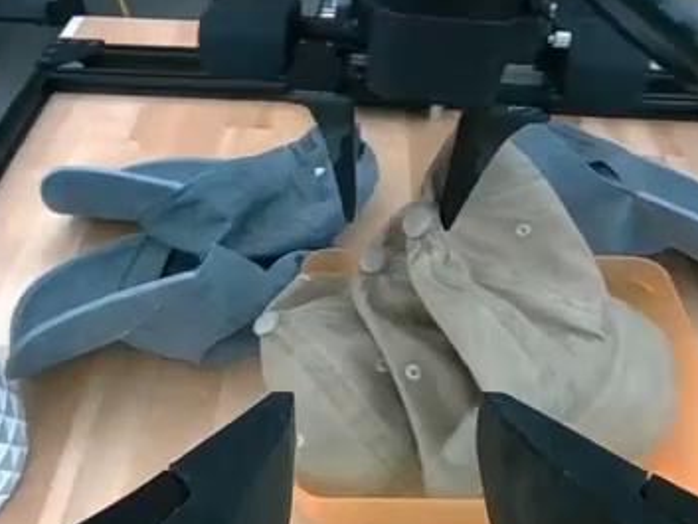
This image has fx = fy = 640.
jaw tip to the tan hat at x=323, y=364 distance (cm)	23
